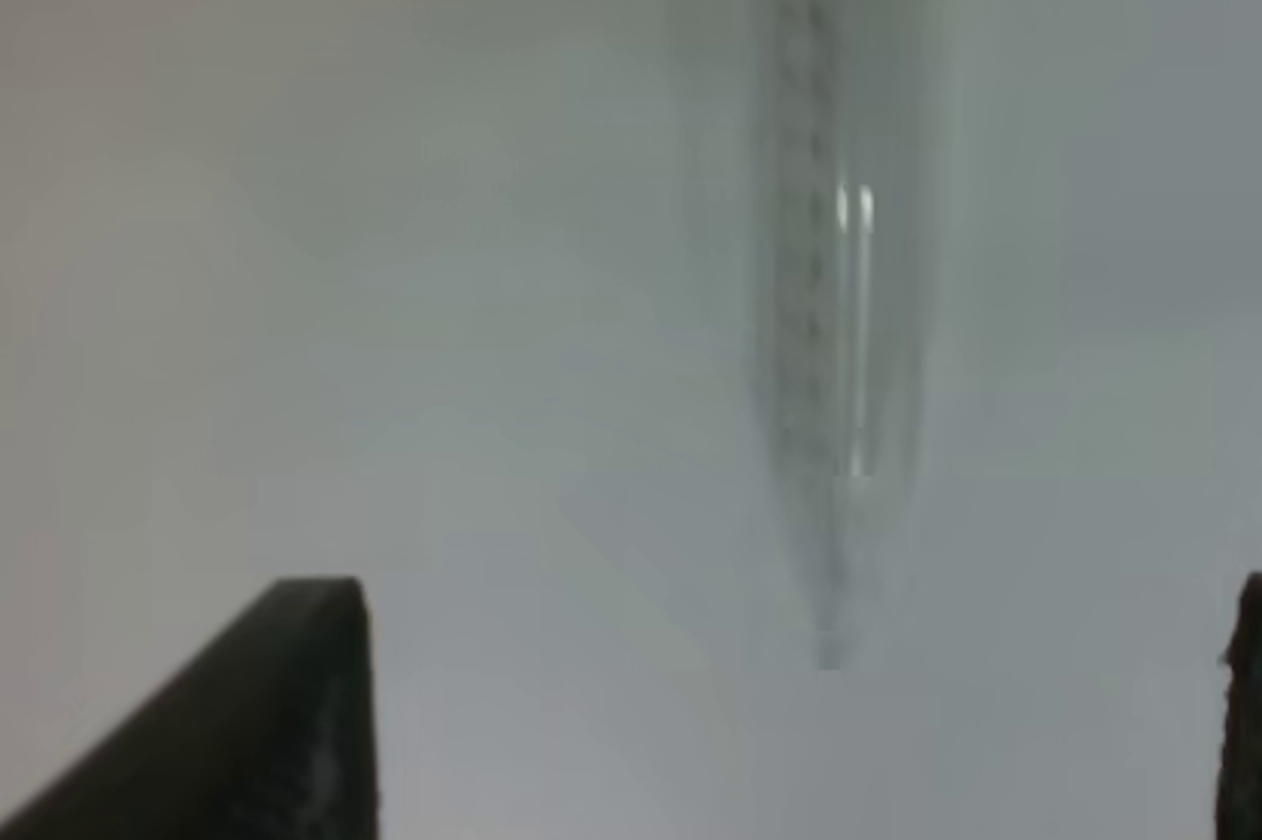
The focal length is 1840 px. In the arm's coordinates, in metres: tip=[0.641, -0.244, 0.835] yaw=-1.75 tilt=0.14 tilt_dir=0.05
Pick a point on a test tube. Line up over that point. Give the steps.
Test tube: at (844, 113)
Where the gripper would land: (763, 301)
Gap right in the image ~ 0.008 m
Gap up in the image ~ 0.022 m
Image right, in the arm's axes = (cos(yaw), sin(yaw)) = (cos(-1.75), sin(-1.75)) = (-0.178, -0.984)
Image up, in the arm's axes = (-sin(yaw), cos(yaw)) = (0.984, -0.178)
Move = gap right * image right + gap up * image up = 0.008 * (-0.178, -0.984) + 0.022 * (0.984, -0.178) = (0.020, -0.012) m
Target = tip + move = (0.641, -0.244) + (0.020, -0.012) = (0.661, -0.256) m
Length of the move = sqrt(0.020**2 + (-0.012)**2) = 0.023 m
Lined up before moving (within 0.02 m)? 0.023 >= 0.02, so no
